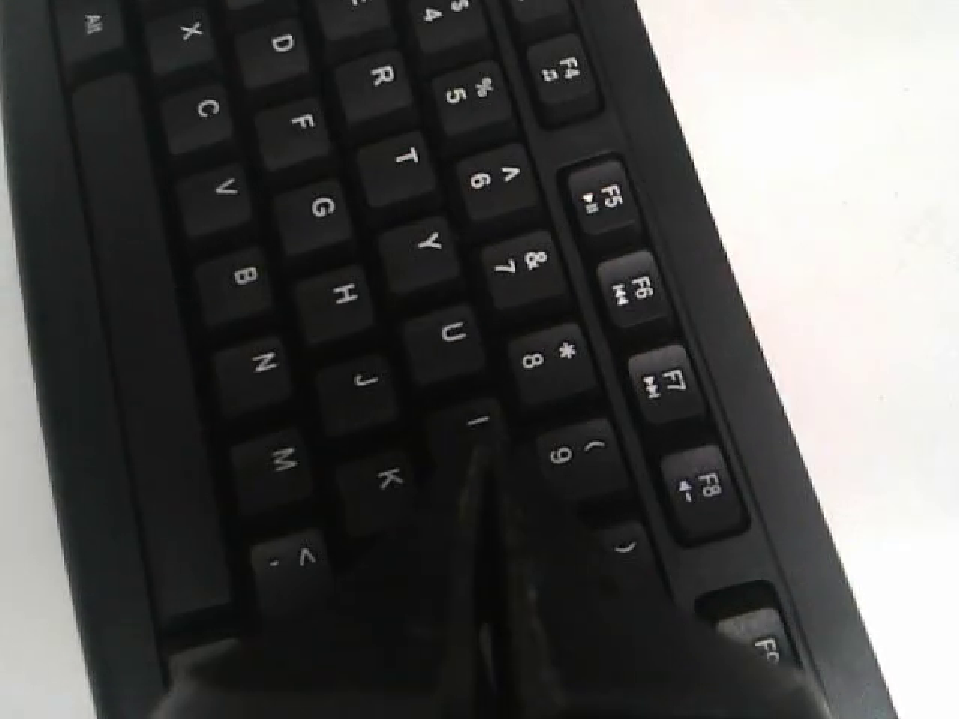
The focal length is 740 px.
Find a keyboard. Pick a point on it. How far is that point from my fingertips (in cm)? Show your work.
Where the fingertips would meet: pixel (487, 537), depth ≈ 12.0 cm
Keyboard: pixel (301, 210), depth ≈ 15.3 cm
Ahead = object depth - fingertip depth = 15.3 - 12.0 = 3.3 cm
Right of the fingertips ≈ -3.8 cm
Down from the fingertips ≈ -5.8 cm
Total distance = √(ahead² + right² + down²) = √(3.3² + (-3.8)² + (-5.8)²) = 7.7 cm
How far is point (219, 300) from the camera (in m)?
0.151
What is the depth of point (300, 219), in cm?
15.2
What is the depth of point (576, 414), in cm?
14.0
